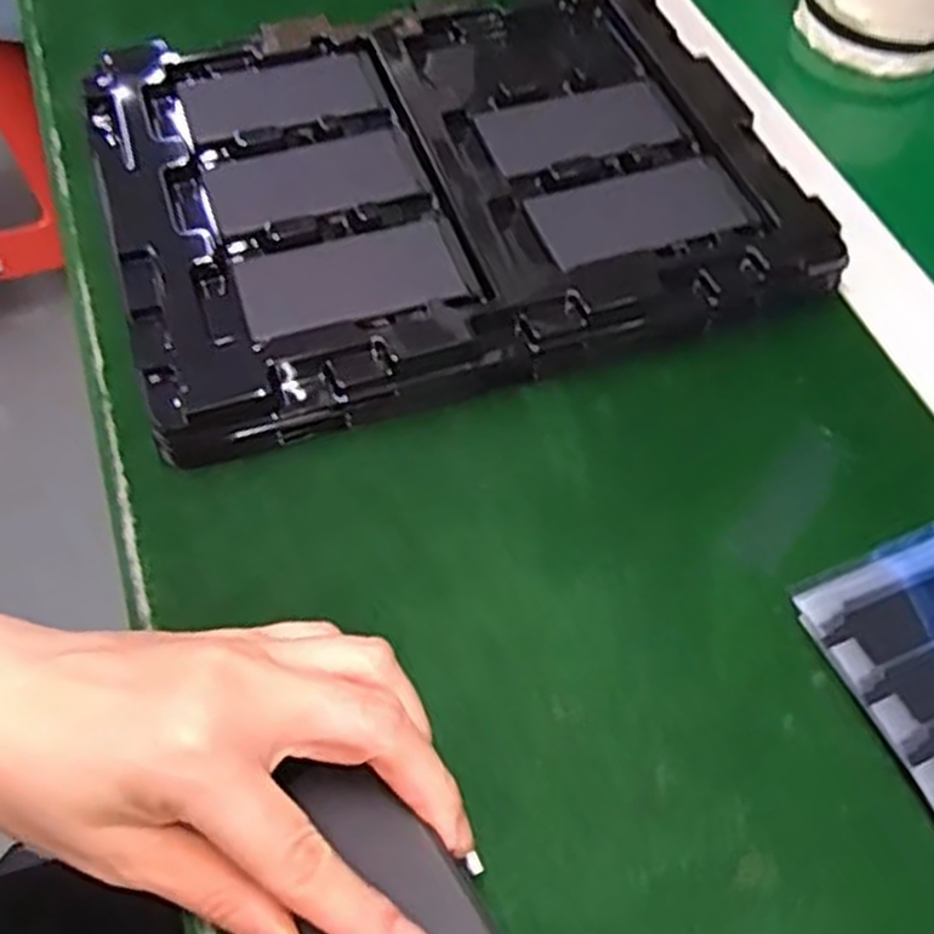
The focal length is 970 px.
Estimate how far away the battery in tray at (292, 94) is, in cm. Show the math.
Opposite edges: (186, 114), (368, 77)
Real span ≈ 8.2 cm
Span in the image = √((368 - 186)² + (114 - 77)²) = 186 px
Depth = focal length × real span / span in the image = 970 × 8.2 / 186 = 42.8 cm
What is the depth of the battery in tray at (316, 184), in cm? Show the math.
Opposite edges: (210, 205), (414, 157)
Real span ≈ 8.7 cm
Span in the image = √((414 - 210)² + (205 - 157)²) = 210 px
Depth = focal length × real span / span in the image = 970 × 8.7 / 210 = 40.2 cm
